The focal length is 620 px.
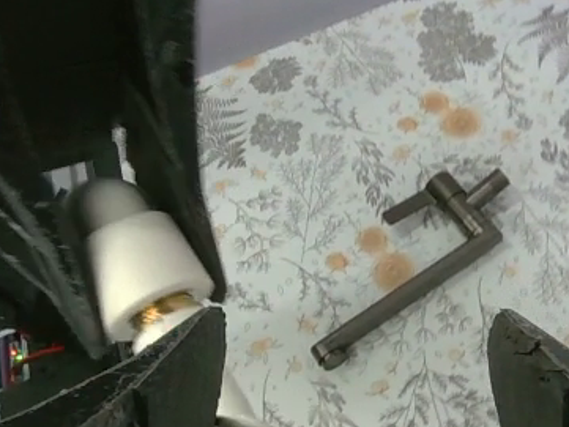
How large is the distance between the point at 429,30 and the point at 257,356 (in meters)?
0.420

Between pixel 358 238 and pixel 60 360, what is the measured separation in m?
0.295

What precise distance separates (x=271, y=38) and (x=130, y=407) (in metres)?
0.785

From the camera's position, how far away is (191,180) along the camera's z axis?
0.216 metres

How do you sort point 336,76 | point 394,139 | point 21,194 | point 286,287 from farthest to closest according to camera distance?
point 336,76 → point 394,139 → point 286,287 → point 21,194

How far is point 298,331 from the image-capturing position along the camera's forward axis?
0.546m

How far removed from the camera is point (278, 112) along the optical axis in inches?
27.65

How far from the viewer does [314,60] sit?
0.733 metres

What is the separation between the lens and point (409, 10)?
29.01 inches

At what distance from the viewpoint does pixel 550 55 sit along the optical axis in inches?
25.09

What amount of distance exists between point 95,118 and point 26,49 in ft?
0.135

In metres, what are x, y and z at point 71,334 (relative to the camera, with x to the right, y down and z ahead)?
(-0.191, 0.110, 0.580)

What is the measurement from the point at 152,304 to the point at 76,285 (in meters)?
0.023

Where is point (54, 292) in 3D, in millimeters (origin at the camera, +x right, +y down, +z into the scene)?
(-76, 26, 214)

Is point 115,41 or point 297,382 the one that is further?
point 297,382

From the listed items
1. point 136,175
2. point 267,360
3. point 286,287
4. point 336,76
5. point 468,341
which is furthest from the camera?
point 336,76

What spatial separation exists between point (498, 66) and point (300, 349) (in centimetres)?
36.9

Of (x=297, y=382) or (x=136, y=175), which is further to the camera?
(x=297, y=382)

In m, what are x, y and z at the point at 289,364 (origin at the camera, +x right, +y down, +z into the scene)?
(0.005, 0.131, 0.531)

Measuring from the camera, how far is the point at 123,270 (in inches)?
7.88

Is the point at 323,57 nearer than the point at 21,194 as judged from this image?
No

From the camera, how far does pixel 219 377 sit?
0.471 ft

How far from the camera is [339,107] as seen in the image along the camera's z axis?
26.80 inches
